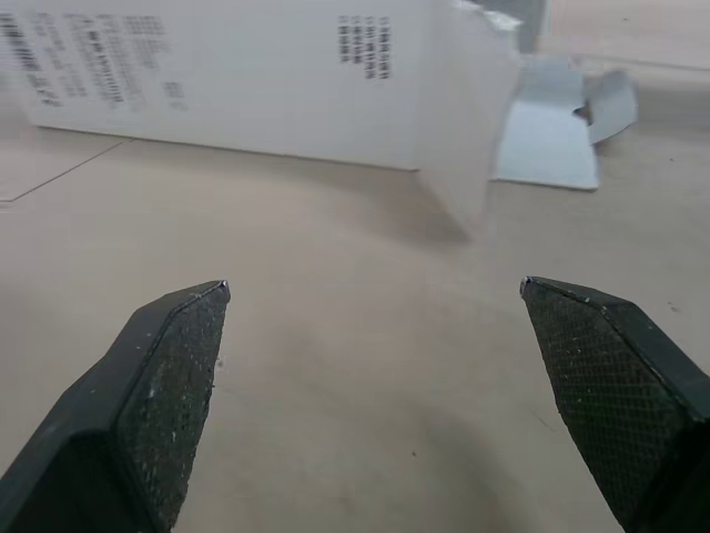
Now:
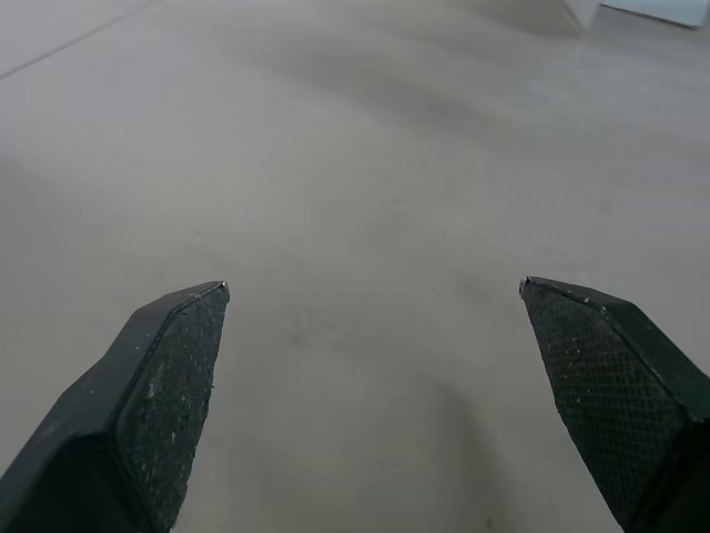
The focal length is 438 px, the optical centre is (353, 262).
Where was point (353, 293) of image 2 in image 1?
[408, 435]
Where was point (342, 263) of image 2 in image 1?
[390, 396]
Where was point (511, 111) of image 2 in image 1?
[549, 205]
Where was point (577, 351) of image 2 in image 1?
on the gripper
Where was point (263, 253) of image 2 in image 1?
[296, 388]
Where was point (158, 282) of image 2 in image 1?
hidden
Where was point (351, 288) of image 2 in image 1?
[404, 428]
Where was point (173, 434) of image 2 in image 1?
on the gripper
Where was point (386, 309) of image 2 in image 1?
[451, 455]
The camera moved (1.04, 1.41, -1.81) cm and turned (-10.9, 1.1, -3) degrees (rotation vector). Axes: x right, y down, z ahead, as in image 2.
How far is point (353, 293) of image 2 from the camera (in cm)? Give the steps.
Match in image 1: (408, 435)
Lens distortion: small
With the camera's turn undone = (408, 435) rotated by (10.9, -1.1, 3) degrees = (390, 346)
Disparity in y = 346 - 293 = 53 px
Pixels from centre = 346 - 262 = 84 px
Depth = (focal length · move down - pixels from centre · move ahead) / disparity = (438 · 1.41 - 84 · (-1.81)) / 53 = (617.58 - (-152.04)) / 53 = 769.62 / 53 = 14.5 cm
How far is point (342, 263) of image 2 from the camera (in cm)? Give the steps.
Match in image 1: (390, 396)
Lens distortion: small
With the camera's turn undone = (390, 396) rotated by (10.9, -1.1, 3) degrees = (376, 310)
Disparity in y = 310 - 263 = 47 px
Pixels from centre = 310 - 262 = 48 px
Depth = (focal length · move down - pixels from centre · move ahead) / disparity = (438 · 1.41 - 48 · (-1.81)) / 47 = (617.58 - (-86.88)) / 47 = 704.46 / 47 = 15.0 cm
